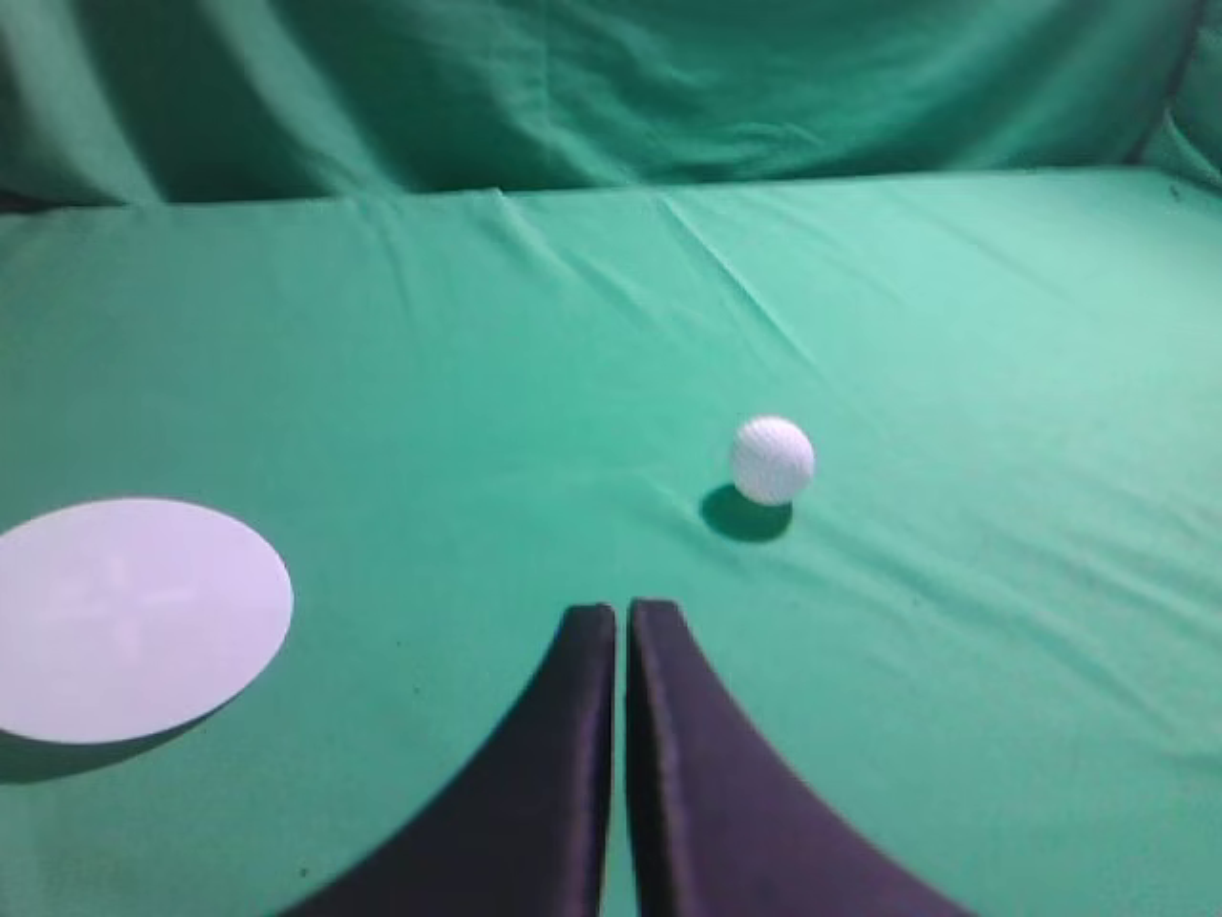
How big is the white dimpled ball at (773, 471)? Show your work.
Actual size: about 4.0 cm
Edge pixels: (773, 417), (773, 505)
Size in the image = 505 - 417 = 88 px
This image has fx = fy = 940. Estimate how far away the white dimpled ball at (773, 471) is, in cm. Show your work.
Distance = focal length * actual size / size in the image = 940 * 4.0 / 88 = 42.7 cm
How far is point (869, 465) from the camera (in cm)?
47.9
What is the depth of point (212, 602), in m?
0.36
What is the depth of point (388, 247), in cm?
64.1
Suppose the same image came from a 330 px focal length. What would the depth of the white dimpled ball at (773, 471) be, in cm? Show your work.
Distance = focal length * actual size / size in the image = 330 * 4.0 / 88 = 15.0 cm
